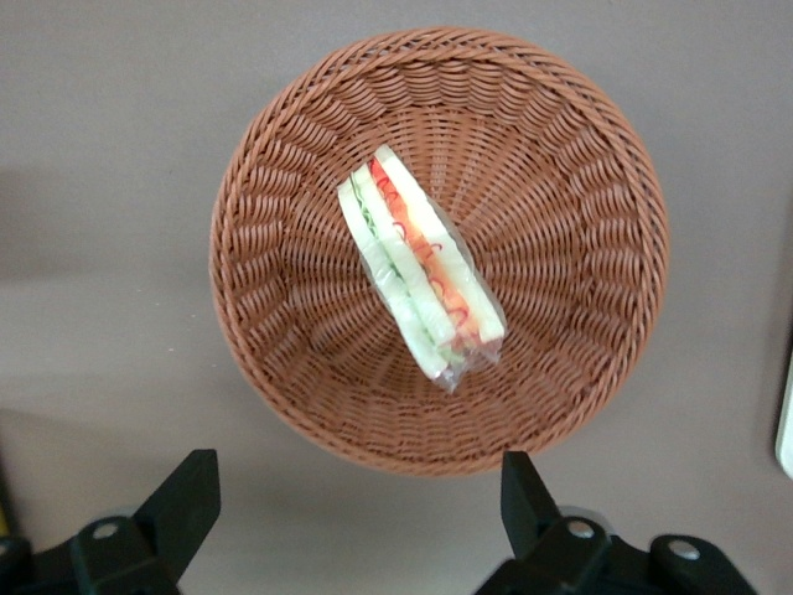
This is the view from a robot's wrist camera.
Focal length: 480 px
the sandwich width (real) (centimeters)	5.4
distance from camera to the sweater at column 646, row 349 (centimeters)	not found
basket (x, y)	column 595, row 373
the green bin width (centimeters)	not in this picture
